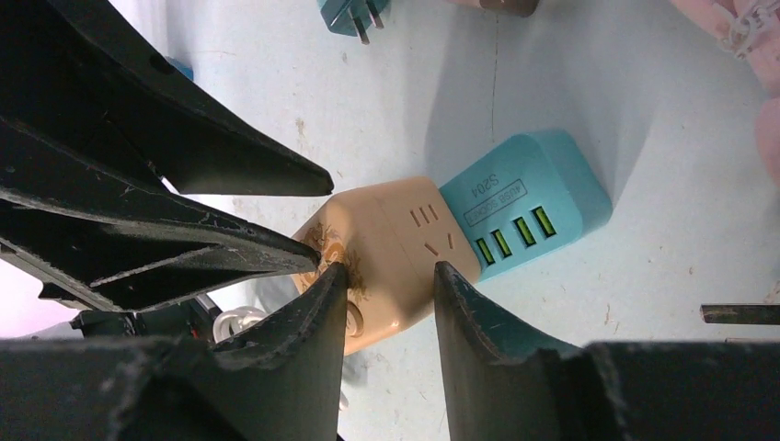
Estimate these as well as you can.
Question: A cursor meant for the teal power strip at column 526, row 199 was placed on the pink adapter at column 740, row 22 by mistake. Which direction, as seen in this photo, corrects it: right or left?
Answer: Left

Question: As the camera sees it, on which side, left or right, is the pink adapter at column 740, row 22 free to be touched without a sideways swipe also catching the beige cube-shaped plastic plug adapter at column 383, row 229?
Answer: Right

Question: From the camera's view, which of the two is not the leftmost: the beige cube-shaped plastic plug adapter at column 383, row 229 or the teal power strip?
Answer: The teal power strip

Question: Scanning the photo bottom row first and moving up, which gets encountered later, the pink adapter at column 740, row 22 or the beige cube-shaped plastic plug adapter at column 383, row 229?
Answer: The pink adapter

